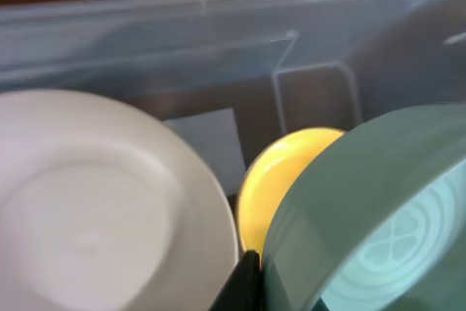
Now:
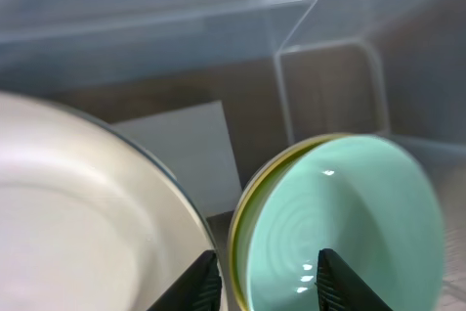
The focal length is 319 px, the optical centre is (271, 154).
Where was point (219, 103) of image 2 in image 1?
[231, 109]
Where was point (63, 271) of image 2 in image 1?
[117, 227]
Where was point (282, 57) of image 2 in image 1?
[279, 75]
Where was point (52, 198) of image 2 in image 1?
[113, 172]
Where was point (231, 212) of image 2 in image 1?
[239, 192]
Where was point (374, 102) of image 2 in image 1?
[350, 109]
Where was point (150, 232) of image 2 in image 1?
[181, 198]
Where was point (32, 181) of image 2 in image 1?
[101, 160]
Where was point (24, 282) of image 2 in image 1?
[91, 233]
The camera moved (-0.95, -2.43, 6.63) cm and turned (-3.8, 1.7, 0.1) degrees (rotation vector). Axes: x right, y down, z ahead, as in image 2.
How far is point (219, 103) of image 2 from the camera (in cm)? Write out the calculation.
Same point in image 1: (231, 109)
Lens distortion: small
Without the rotation = (231, 109) rotated by (3.8, -1.7, -0.1) degrees = (221, 87)
Parallax in y = 87 − 103 = -16 px
Pixels from centre = 87 − 154 = -67 px
Depth = (focal length × move down − pixels from centre × move ahead) / parallax = (319 × (-2.43) − (-67) × 6.63) / (-16) = (-775.17 − (-444.21)) / (-16) = -330.96 / (-16) = 20.7 cm
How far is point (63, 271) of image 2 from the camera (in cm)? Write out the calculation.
Same point in image 1: (117, 227)
Lens distortion: small
Without the rotation = (117, 227) rotated by (3.8, -1.7, -0.1) degrees = (107, 206)
Parallax in y = 206 − 271 = -65 px
Pixels from centre = 206 − 154 = 52 px
Depth = (focal length × move down − pixels from centre × move ahead) / parallax = (319 × (-2.43) − 52 × 6.63) / (-65) = (-775.17 − 344.76) / (-65) = -1119.93 / (-65) = 17.2 cm
